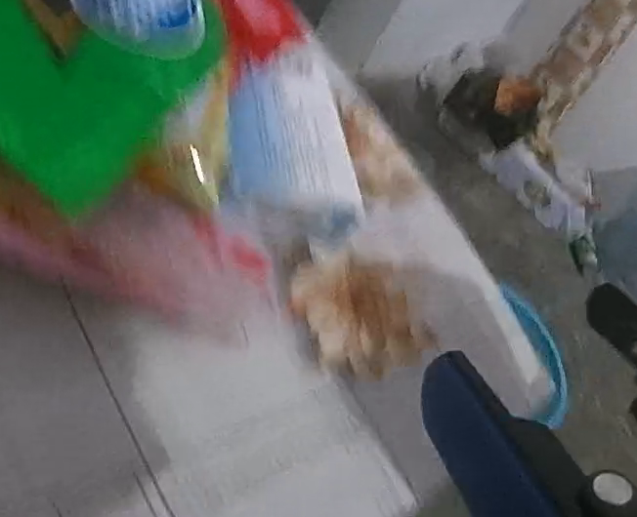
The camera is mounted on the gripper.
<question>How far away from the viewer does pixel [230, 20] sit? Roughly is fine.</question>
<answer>324 millimetres.</answer>
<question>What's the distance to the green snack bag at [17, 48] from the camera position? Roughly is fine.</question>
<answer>200 millimetres.</answer>
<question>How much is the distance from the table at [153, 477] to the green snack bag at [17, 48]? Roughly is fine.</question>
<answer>177 millimetres.</answer>
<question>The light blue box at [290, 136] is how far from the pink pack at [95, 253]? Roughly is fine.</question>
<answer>138 millimetres.</answer>
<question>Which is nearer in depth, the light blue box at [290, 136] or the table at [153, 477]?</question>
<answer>The table.</answer>
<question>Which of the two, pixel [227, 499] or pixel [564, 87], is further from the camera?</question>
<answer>Pixel [564, 87].</answer>
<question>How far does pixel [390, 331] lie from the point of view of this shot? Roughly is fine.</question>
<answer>331 millimetres.</answer>
